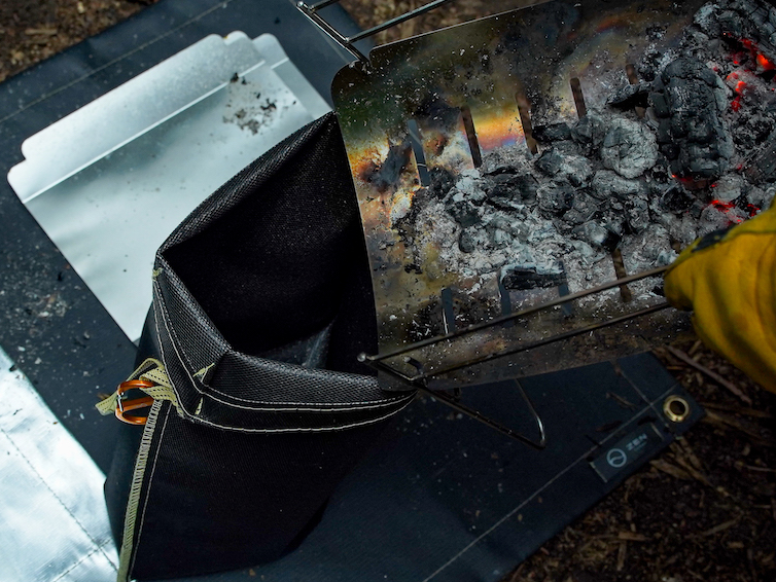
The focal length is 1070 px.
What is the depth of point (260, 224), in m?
0.60
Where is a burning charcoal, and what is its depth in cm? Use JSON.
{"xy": [692, 119], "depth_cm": 55.8}
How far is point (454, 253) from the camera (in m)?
0.57
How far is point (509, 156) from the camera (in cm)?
58.2
